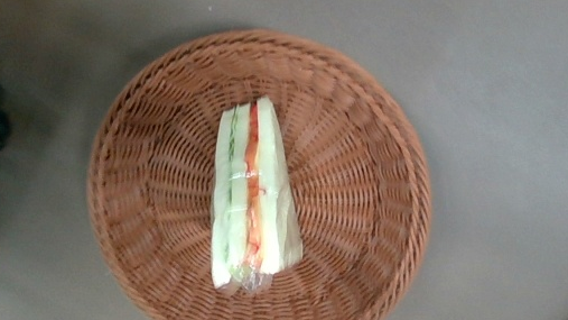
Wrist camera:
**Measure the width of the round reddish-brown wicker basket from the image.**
about 29.1cm

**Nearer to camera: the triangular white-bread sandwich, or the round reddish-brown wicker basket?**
the triangular white-bread sandwich

